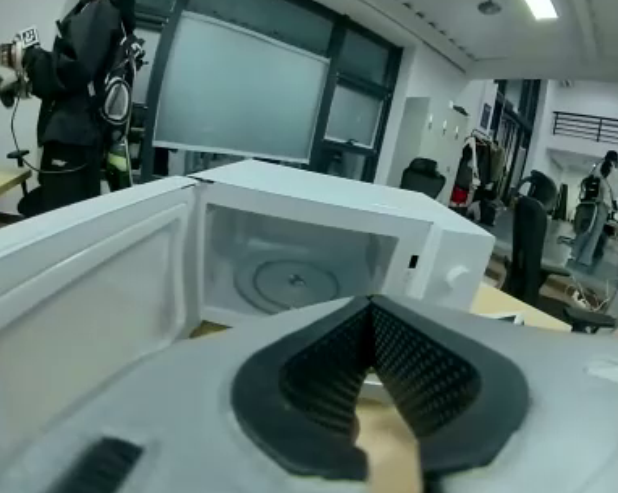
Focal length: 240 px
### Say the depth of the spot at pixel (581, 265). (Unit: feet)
6.6

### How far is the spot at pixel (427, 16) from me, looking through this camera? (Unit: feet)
5.8

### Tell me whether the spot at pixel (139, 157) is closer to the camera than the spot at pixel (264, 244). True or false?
False.

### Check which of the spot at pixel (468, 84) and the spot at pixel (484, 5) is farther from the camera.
spot at pixel (468, 84)

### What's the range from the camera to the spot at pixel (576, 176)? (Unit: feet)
11.4

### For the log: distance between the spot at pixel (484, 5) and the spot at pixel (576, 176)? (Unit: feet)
18.3

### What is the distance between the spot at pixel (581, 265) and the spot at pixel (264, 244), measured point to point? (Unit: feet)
12.3

